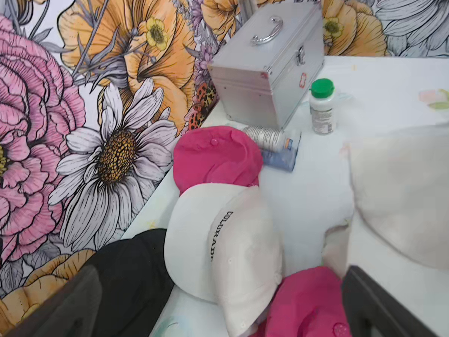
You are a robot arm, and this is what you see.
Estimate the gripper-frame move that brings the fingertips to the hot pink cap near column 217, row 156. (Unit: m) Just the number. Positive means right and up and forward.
-0.013, -0.183, 0.397

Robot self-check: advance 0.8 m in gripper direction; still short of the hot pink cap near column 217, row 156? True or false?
False

